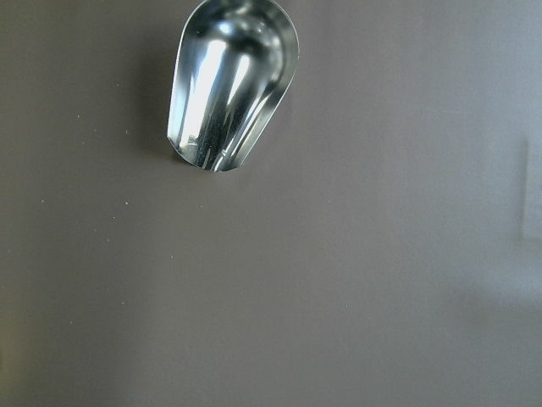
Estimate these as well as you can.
> Give the depth of the spot at x=464, y=387 relative to the camera. (in inches)
roughly 14.4 inches
> Give the depth of the spot at x=364, y=256 relative to the camera. (in inches)
roughly 14.3 inches
> Give the depth of the spot at x=400, y=303 relative to the camera. (in inches)
roughly 14.3 inches
> Give the depth of the spot at x=399, y=351 relative to the camera. (in inches)
roughly 14.3 inches
> Give the depth of the spot at x=505, y=384 relative to the camera. (in inches)
roughly 14.6 inches
> Give the depth of the spot at x=94, y=269 relative to the camera. (in inches)
roughly 13.3 inches
